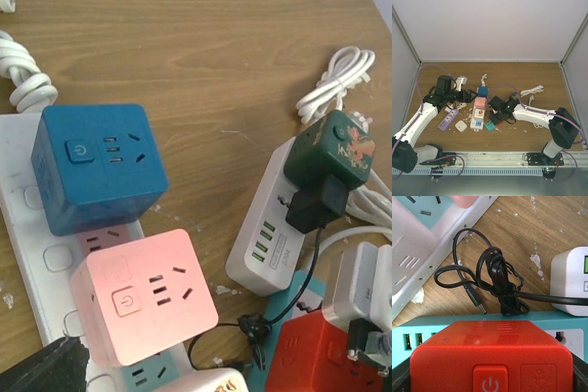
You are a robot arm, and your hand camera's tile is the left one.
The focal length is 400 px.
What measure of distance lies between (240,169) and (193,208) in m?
0.07

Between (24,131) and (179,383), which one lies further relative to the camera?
(24,131)

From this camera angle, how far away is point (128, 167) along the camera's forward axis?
0.24 metres

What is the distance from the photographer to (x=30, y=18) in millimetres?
352

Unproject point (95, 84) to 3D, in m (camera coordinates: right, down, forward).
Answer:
(-0.083, -0.094, 0.356)

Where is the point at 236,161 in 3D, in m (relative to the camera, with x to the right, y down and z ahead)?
(0.040, -0.034, 0.393)

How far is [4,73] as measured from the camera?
0.31 m

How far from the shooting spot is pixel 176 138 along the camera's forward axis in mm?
372

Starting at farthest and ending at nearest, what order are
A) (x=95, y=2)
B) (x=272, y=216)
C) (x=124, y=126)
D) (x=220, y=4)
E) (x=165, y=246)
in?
(x=220, y=4), (x=95, y=2), (x=272, y=216), (x=124, y=126), (x=165, y=246)

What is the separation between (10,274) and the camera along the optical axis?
271mm

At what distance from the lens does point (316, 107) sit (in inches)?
17.24

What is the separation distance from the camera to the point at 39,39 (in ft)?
1.14

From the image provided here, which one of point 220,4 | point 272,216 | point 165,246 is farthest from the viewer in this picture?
point 220,4

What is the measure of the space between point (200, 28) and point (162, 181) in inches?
10.31

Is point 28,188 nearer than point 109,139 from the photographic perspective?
No

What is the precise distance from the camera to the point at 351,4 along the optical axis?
0.62 m

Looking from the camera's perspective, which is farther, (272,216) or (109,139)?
(272,216)

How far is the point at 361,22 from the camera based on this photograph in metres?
0.62

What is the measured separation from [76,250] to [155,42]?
0.767 feet

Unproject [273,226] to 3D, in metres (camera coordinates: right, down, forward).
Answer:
(0.068, 0.027, 0.343)

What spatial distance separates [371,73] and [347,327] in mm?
496

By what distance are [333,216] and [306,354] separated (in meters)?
0.12

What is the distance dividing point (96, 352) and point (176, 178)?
0.17 metres
